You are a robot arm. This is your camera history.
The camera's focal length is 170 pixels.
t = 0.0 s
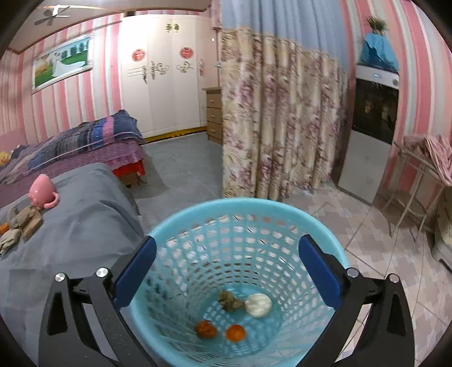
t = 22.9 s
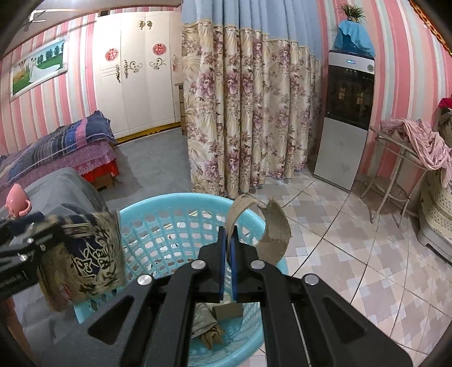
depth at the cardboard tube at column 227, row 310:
26cm
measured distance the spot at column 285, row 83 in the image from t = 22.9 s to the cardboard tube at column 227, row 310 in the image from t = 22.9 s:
104cm
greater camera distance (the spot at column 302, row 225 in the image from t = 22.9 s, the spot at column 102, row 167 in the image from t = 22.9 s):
The spot at column 102, row 167 in the image from t = 22.9 s
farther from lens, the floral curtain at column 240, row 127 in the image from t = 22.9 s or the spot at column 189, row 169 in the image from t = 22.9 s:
The spot at column 189, row 169 in the image from t = 22.9 s
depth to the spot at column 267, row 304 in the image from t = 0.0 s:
30cm
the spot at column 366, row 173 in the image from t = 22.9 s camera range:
116cm
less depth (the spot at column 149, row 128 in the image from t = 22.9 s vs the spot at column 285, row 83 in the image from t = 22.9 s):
The spot at column 285, row 83 in the image from t = 22.9 s
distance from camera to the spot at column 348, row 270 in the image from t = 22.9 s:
58cm
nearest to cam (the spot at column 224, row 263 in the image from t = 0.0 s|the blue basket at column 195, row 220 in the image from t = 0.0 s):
The blue basket at column 195, row 220 in the image from t = 0.0 s
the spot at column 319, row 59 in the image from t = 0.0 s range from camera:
70cm
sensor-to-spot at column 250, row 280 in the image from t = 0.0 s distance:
34cm
